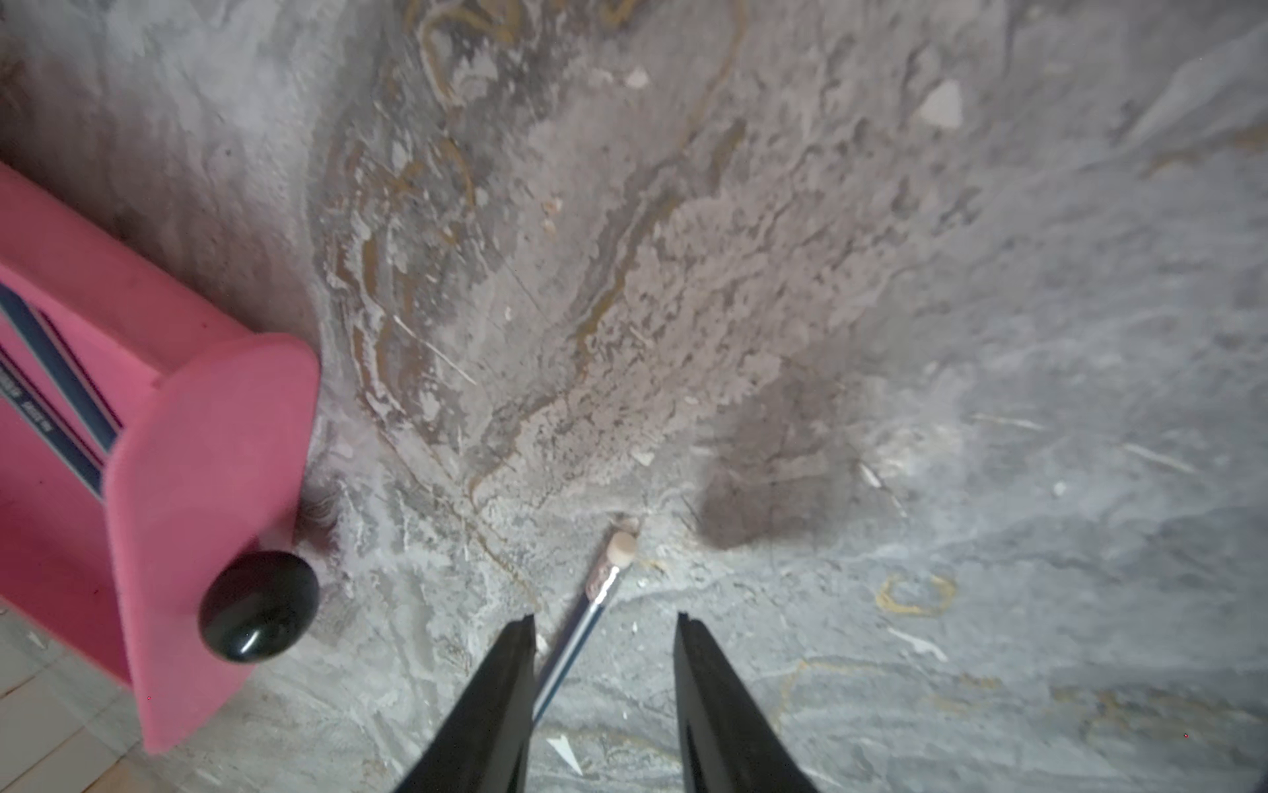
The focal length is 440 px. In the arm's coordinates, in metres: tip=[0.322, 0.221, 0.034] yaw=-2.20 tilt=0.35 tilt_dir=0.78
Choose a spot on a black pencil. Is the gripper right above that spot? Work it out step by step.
Black pencil: pixel (599, 596)
Going straight down, the gripper lands at: (643, 560)
Error right in the image ≈ -0.012 m
Error up in the image ≈ -0.016 m
Image right, in the arm's axes = (cos(yaw), sin(yaw)) = (cos(-2.20), sin(-2.20)) = (-0.589, -0.808)
Image up, in the arm's axes = (-sin(yaw), cos(yaw)) = (0.808, -0.589)
Move = error right · image right + error up · image up = -0.012 · (-0.589, -0.808) + (-0.016) · (0.808, -0.589) = (-0.006, 0.019) m
New position = tip + move = (0.322, 0.221) + (-0.006, 0.019) = (0.316, 0.240) m
Distance to move = √((-0.006)² + 0.019²) = 0.01992 m
Lined up (within 0.02 m)? 0.01992 < 0.02, so yes
